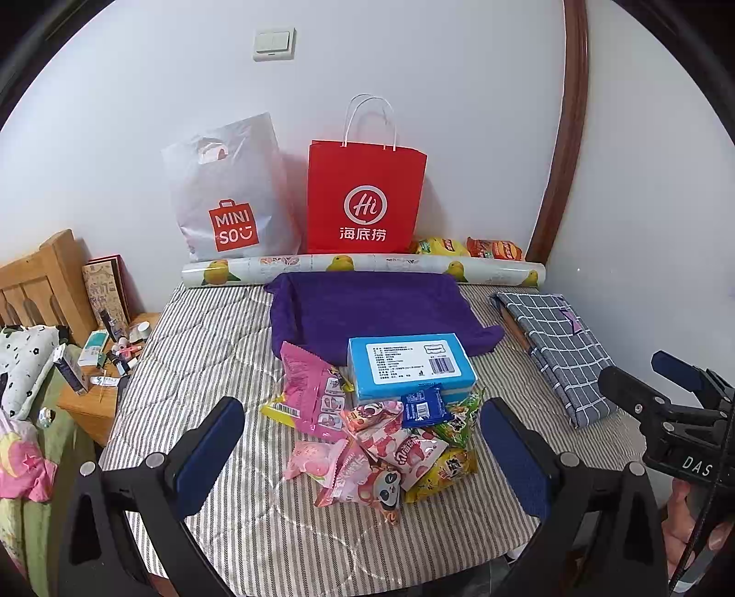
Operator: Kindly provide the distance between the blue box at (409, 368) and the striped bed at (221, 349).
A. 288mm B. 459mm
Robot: A
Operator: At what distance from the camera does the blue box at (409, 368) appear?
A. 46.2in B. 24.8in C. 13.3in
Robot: C
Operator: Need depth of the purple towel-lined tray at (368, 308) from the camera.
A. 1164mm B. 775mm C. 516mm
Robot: C
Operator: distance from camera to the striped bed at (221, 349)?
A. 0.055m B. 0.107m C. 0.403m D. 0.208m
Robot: C
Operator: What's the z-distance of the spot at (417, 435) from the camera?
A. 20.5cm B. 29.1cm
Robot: B
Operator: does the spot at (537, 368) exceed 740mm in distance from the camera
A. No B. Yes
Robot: A
